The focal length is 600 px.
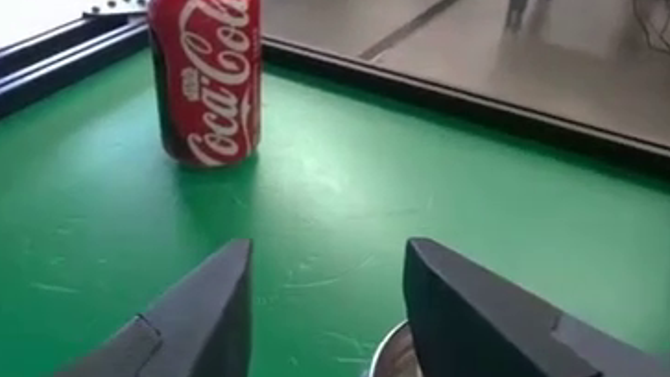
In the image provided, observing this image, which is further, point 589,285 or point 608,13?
point 608,13

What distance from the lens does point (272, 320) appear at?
0.29 metres

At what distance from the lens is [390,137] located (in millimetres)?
435

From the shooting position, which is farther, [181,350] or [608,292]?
[608,292]

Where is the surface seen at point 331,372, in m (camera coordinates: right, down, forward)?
(-0.002, 0.082, 0.269)

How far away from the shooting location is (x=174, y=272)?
31.0cm

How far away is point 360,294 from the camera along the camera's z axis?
30.8 cm

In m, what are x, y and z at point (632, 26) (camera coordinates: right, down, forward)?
(1.483, -0.812, 3.073)

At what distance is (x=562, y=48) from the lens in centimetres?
278.8

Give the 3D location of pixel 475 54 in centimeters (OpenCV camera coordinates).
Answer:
(61.9, -59.8, 269.5)

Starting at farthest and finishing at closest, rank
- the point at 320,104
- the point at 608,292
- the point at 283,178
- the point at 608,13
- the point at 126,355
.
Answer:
the point at 608,13, the point at 320,104, the point at 283,178, the point at 608,292, the point at 126,355

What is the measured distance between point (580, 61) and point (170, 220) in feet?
8.78

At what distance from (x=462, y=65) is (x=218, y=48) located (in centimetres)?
239.4

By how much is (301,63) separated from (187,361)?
1.518 ft

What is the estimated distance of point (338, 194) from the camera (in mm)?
375

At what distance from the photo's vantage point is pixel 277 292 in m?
0.30

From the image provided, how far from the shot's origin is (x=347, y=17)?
301.6cm

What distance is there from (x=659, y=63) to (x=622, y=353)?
119.63 inches

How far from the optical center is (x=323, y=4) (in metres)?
3.14

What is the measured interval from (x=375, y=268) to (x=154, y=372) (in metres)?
0.27

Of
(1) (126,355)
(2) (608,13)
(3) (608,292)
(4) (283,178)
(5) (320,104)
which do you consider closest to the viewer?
(1) (126,355)

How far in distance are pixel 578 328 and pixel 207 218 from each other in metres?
0.29

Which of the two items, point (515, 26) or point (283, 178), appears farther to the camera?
point (515, 26)
